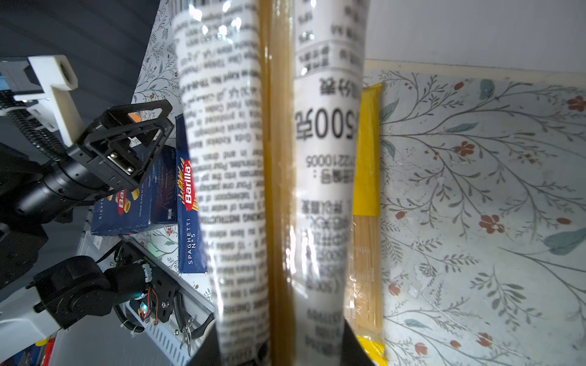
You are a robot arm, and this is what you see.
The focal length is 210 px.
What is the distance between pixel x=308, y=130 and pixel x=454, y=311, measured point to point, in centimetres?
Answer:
That's roughly 27.2 cm.
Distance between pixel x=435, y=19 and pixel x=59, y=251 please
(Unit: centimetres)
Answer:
89.4 cm or so.
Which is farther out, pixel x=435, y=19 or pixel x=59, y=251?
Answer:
pixel x=59, y=251
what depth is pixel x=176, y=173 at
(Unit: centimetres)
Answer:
The depth is 37.4 cm.
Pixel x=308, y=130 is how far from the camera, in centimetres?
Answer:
4.9 cm or so.
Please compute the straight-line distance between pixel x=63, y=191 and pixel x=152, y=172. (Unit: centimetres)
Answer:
Best guess: 11.4 cm.
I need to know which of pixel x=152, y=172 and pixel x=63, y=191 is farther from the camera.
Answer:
Probably pixel x=152, y=172.
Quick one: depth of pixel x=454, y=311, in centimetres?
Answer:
Around 21.0 cm.
